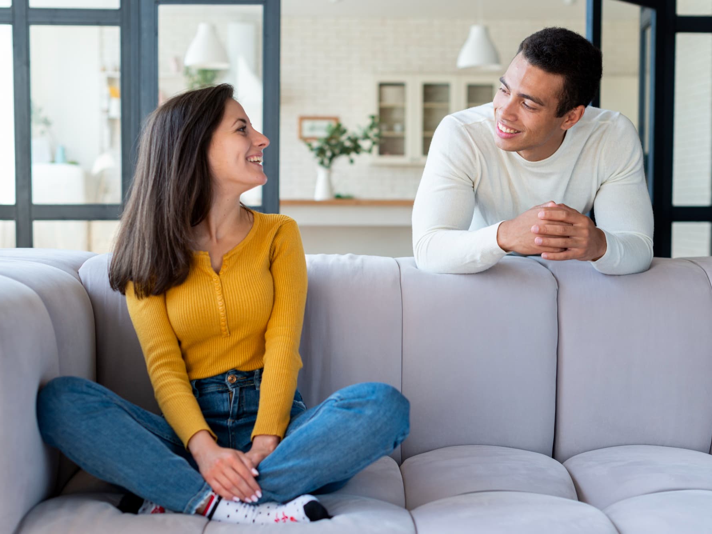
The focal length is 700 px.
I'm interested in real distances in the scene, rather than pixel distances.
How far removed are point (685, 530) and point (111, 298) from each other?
1263 mm

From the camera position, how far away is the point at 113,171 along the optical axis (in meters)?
2.62

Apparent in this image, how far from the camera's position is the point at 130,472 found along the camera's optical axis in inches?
48.5

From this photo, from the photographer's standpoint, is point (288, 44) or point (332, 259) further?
point (288, 44)

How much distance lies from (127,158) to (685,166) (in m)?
2.11

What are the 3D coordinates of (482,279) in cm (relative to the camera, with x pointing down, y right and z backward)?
(3, 30, -166)

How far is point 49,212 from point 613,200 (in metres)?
1.94

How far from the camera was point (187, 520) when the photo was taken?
1193 mm

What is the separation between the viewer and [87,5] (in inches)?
99.3

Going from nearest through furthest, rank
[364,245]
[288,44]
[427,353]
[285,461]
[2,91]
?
[285,461] < [427,353] < [2,91] < [364,245] < [288,44]

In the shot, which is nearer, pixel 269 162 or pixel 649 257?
pixel 649 257

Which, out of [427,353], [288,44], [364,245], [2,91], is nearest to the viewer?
[427,353]

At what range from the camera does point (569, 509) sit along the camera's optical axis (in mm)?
1249

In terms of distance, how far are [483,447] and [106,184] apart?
173cm

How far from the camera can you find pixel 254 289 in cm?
149

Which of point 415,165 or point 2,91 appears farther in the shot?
point 415,165

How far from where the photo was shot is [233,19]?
104 inches

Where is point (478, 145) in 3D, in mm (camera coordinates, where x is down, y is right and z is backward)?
(-309, 311, -1780)

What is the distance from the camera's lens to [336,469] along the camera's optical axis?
125cm

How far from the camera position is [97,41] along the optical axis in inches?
101

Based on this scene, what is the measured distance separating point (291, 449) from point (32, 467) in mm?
446

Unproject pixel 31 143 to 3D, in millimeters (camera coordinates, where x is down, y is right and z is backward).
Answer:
(-445, -1168, -2555)

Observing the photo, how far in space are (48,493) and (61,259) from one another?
581mm
